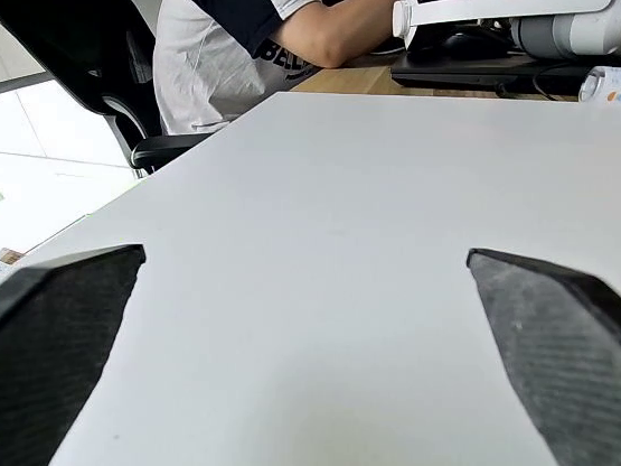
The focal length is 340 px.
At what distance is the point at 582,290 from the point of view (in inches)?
2.38

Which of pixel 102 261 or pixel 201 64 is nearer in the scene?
pixel 102 261

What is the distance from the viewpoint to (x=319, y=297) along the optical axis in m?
0.149

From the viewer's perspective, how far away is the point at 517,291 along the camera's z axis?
7.5cm

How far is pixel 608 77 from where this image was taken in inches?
13.29

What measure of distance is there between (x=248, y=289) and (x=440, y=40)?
1.731 ft

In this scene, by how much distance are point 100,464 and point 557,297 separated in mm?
124

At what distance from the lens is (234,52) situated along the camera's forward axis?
69.0cm

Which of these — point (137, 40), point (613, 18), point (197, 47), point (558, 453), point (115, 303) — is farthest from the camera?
point (137, 40)

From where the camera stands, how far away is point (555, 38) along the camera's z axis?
0.408 m

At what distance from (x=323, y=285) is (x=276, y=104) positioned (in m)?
0.305

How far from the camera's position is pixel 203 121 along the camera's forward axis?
76.8cm

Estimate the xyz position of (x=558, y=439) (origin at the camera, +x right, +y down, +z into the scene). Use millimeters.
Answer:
(46, 38, 62)

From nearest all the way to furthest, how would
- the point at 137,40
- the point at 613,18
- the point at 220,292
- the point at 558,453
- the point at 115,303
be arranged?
1. the point at 558,453
2. the point at 115,303
3. the point at 220,292
4. the point at 613,18
5. the point at 137,40

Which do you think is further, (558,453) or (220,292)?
(220,292)

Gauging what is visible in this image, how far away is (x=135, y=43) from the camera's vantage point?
1.032 m

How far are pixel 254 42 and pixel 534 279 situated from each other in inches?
26.32

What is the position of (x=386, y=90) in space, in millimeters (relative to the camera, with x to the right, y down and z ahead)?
(102, -191, 468)

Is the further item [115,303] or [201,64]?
[201,64]

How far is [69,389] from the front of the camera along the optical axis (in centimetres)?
6.5

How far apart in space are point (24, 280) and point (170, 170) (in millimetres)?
228

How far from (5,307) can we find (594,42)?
0.547 m

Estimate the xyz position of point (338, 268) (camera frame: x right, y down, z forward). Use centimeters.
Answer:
(1.4, 1.7, 16.5)
